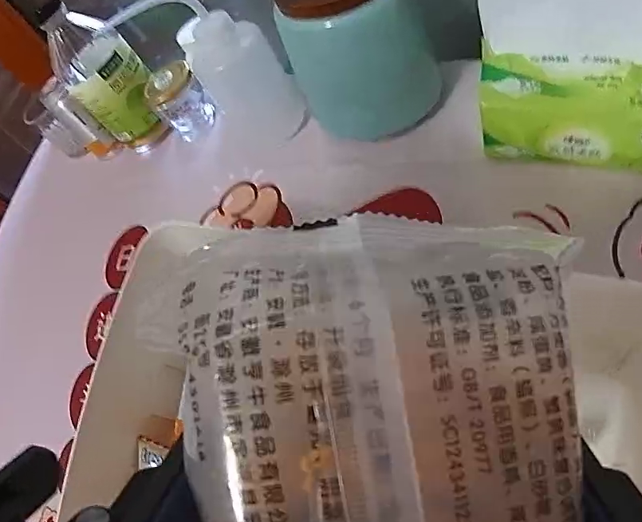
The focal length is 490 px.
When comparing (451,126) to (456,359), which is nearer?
(456,359)

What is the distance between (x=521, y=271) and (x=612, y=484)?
0.048 m

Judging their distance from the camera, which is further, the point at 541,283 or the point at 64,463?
the point at 64,463

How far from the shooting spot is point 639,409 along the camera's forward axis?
0.652ft

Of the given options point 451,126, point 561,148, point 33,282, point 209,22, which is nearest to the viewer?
point 561,148

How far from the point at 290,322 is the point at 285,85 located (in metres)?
0.333

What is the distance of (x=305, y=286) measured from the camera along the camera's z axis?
0.093m

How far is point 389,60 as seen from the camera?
0.313m

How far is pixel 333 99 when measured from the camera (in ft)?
1.148

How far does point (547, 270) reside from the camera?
0.093m

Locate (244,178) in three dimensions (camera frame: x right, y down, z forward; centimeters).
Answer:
(-6.7, -7.1, 41.5)

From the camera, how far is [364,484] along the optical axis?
0.259 feet

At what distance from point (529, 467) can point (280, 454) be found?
4.6cm

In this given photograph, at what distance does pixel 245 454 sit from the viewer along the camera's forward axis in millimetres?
81

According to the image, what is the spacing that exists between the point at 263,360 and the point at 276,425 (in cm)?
1.2

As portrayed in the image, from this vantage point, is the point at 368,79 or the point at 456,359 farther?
the point at 368,79

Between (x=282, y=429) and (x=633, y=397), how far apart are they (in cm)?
22.1

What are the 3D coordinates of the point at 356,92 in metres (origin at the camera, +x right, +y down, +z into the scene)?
(0.024, -0.121, 0.335)

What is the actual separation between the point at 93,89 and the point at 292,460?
43.2 cm

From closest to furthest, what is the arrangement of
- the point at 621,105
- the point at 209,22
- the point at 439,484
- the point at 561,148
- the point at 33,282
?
1. the point at 439,484
2. the point at 621,105
3. the point at 561,148
4. the point at 209,22
5. the point at 33,282

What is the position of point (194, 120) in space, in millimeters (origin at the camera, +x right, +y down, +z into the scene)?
(-124, -136, 450)

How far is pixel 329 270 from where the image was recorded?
0.096 metres

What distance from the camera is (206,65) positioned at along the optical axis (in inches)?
13.74
